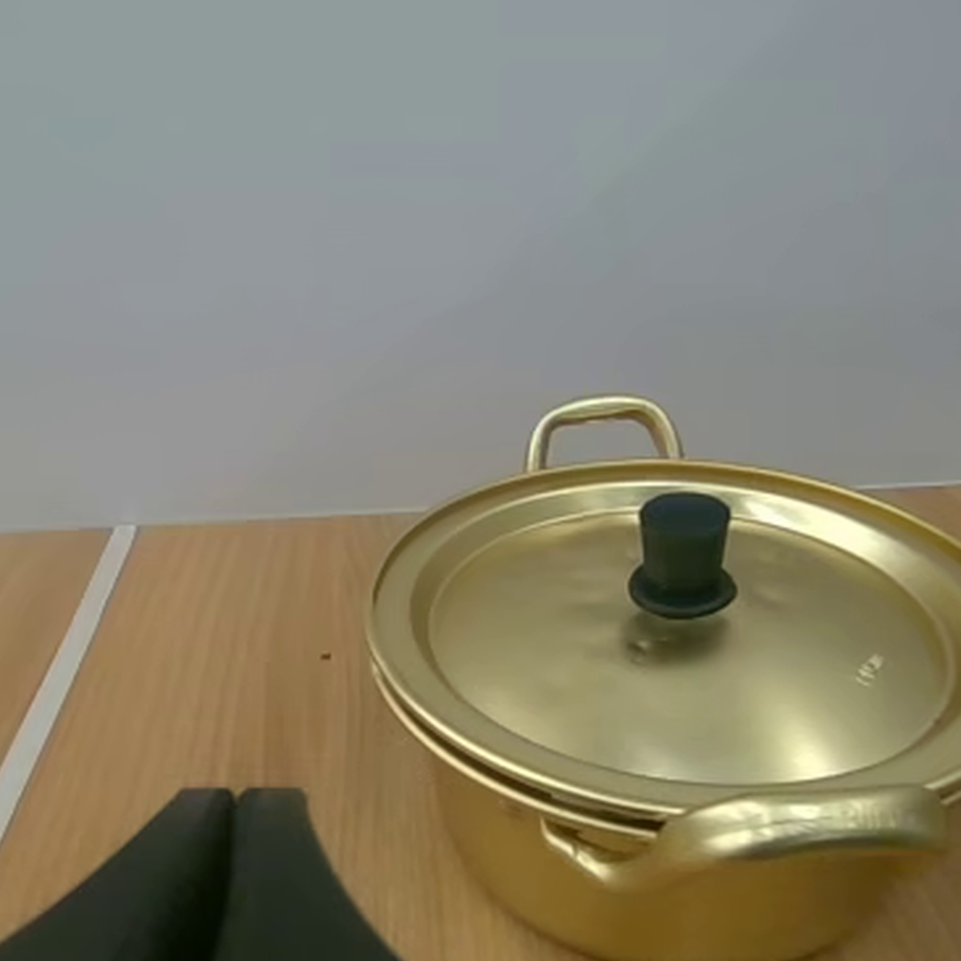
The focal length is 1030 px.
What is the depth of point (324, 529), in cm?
48.0
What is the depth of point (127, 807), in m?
0.326
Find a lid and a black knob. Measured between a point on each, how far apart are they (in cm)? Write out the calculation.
Lid: at (636, 636), depth: about 26.0 cm
Black knob: at (683, 584), depth: about 26.1 cm
Difference across the image: about 1.8 cm
Depth difference = 26.1 - 26.0 = 0.1 cm
Total distance = sqrt(difference across the image^2 + depth difference^2) = sqrt(1.8^2 + 0.1^2) = 1.8 cm
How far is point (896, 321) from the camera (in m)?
0.429
